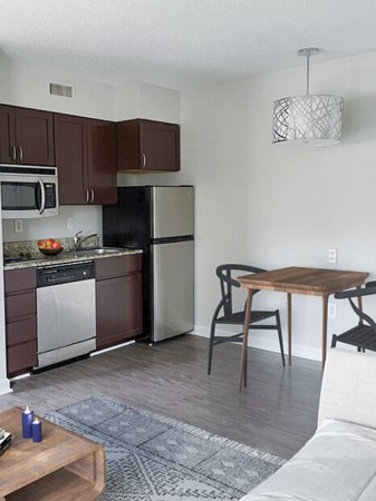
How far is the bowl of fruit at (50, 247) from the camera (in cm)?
448.0
